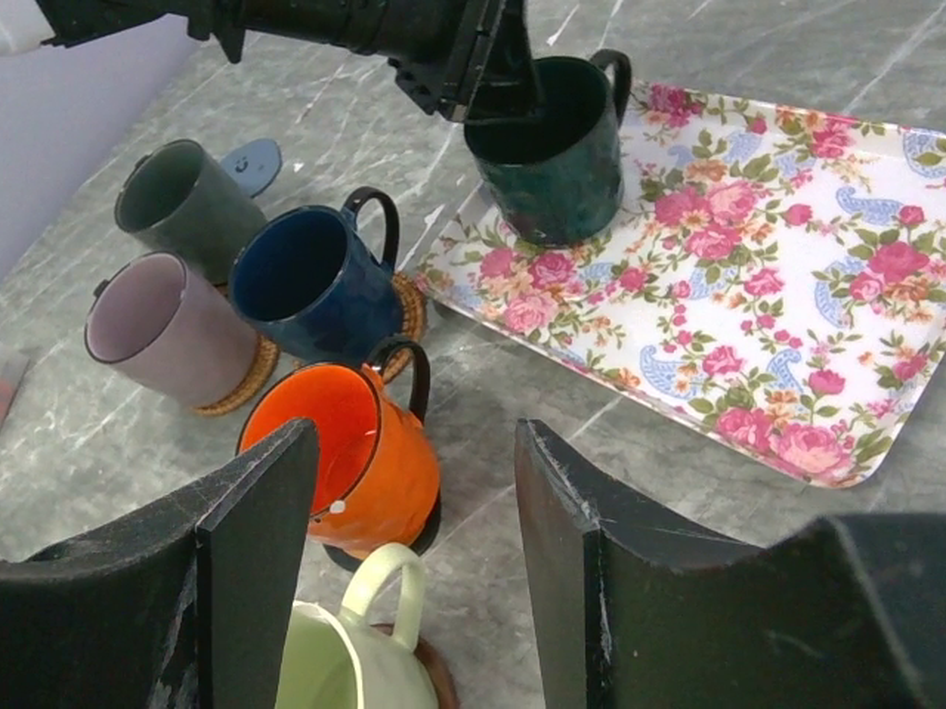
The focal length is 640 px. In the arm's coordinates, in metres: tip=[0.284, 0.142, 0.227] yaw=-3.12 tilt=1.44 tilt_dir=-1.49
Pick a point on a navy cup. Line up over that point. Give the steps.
Navy cup: pixel (287, 266)
Spot straight below the gripper: (600, 603)
Gap right in the picture ≈ -0.171 m
Gap up in the picture ≈ 0.217 m
Picture right, in the arm's axes = (cos(yaw), sin(yaw)) = (cos(-3.12), sin(-3.12)) = (-1.000, -0.022)
Picture up, in the arm's axes = (-sin(yaw), cos(yaw)) = (0.022, -1.000)
Move = gap right · picture right + gap up · picture up = -0.171 · (-1.000, -0.022) + 0.217 · (0.022, -1.000) = (0.176, -0.213) m
Goal = tip + move = (0.284, 0.142) + (0.176, -0.213) = (0.460, -0.071) m
Distance to move = √(0.176² + (-0.213)²) = 0.276 m
Already lined up (within 0.02 m)? 0.276 ≥ 0.02, so no
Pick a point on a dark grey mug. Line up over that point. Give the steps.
Dark grey mug: pixel (186, 213)
Spot straight below the gripper: (600, 603)
Gap right in the picture ≈ -0.251 m
Gap up in the picture ≈ 0.273 m
Picture right, in the arm's axes = (cos(yaw), sin(yaw)) = (cos(-3.12), sin(-3.12)) = (-1.000, -0.022)
Picture up, in the arm's axes = (-sin(yaw), cos(yaw)) = (0.022, -1.000)
Move = gap right · picture right + gap up · picture up = -0.251 · (-1.000, -0.022) + 0.273 · (0.022, -1.000) = (0.257, -0.267) m
Goal = tip + move = (0.284, 0.142) + (0.257, -0.267) = (0.541, -0.125) m
Distance to move = √(0.257² + (-0.267)²) = 0.371 m
Already lined up (within 0.02 m)? 0.371 ≥ 0.02, so no
